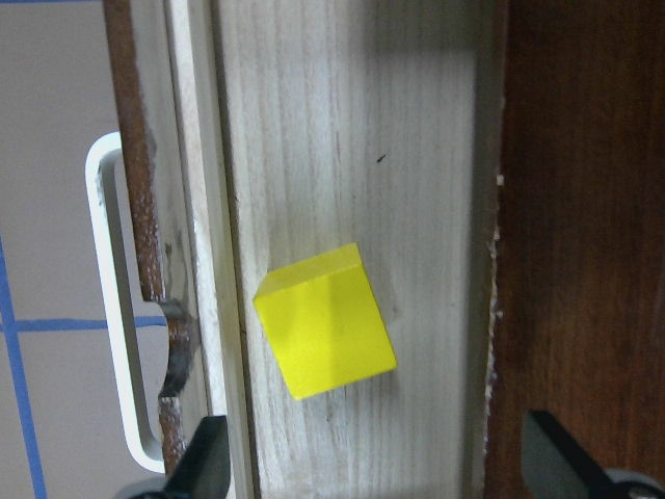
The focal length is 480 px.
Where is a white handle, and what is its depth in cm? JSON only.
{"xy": [105, 151], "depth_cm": 20.4}
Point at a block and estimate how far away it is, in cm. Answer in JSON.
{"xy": [315, 304], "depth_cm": 20.2}
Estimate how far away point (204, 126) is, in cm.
20.2
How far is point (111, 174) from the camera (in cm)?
21.0
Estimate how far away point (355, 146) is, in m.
0.237
